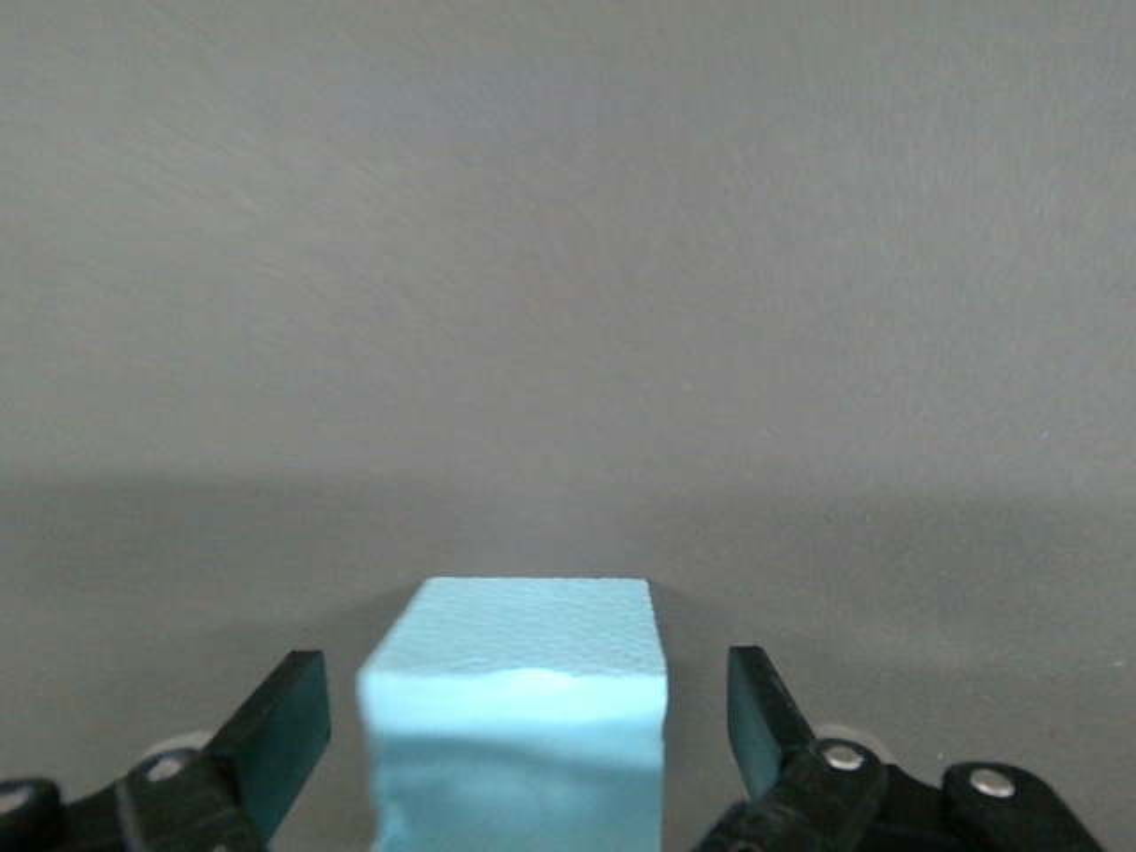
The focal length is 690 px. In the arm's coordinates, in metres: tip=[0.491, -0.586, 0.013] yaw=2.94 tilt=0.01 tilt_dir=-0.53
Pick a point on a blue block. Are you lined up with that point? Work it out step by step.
Blue block: pixel (515, 693)
Going straight down, the gripper lands at: (530, 693)
Gap right in the image ≈ -0.001 m
Gap up in the image ≈ 0.015 m
Image right, in the arm's axes = (cos(yaw), sin(yaw)) = (cos(2.94), sin(2.94)) = (-0.980, 0.200)
Image up, in the arm's axes = (-sin(yaw), cos(yaw)) = (-0.200, -0.980)
Move = gap right * image right + gap up * image up = -0.001 * (-0.980, 0.200) + 0.015 * (-0.200, -0.980) = (-0.002, -0.015) m
Goal = tip + move = (0.491, -0.586) + (-0.002, -0.015) = (0.489, -0.601) m
Length of the move = sqrt((-0.002)^2 + (-0.015)^2) = 0.015 m
Lined up (within 0.02 m)? 0.015 < 0.02, so yes
